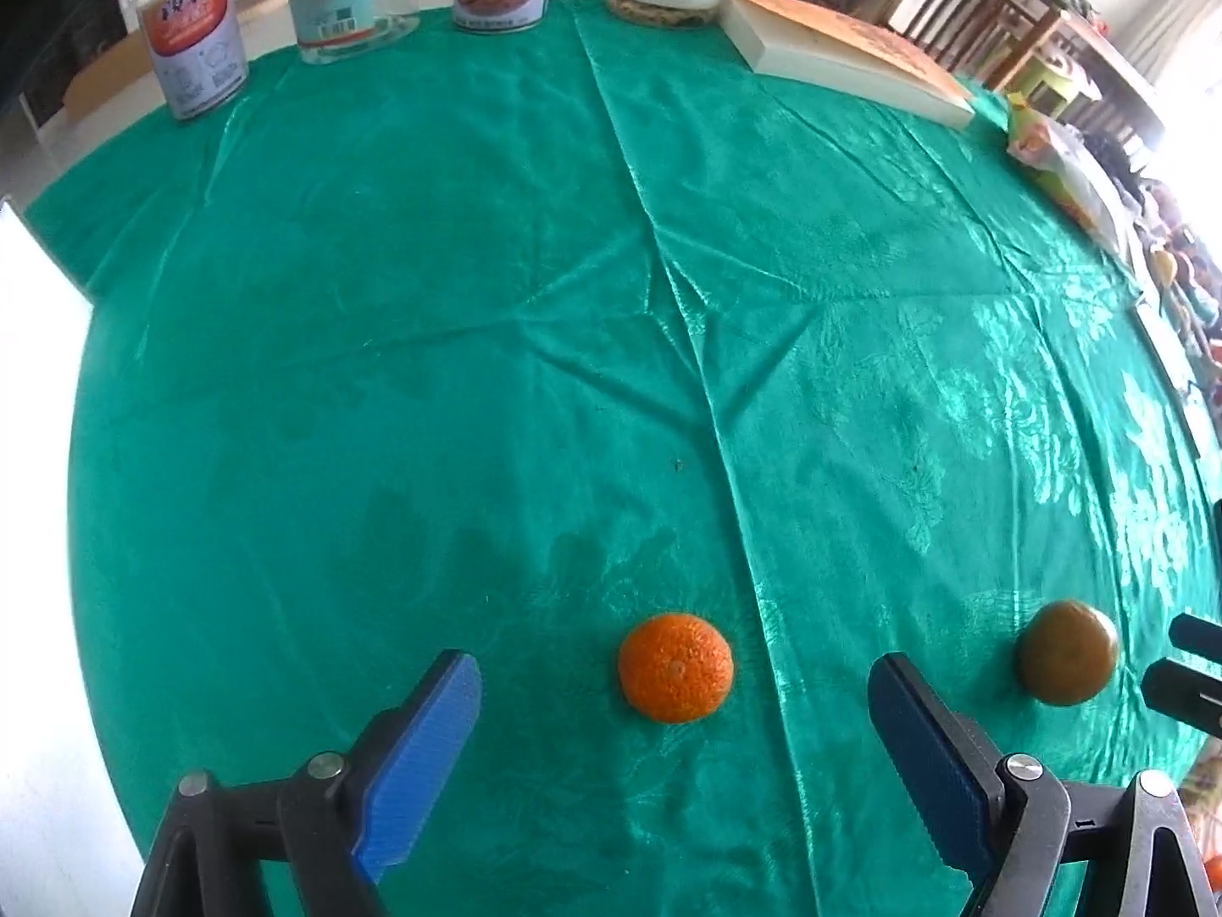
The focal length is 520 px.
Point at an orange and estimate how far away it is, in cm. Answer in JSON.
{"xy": [675, 664], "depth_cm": 13.5}
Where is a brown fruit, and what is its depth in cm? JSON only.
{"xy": [1070, 646], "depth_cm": 16.5}
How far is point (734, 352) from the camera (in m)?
0.187
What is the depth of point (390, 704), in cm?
13.4
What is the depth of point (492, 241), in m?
0.175
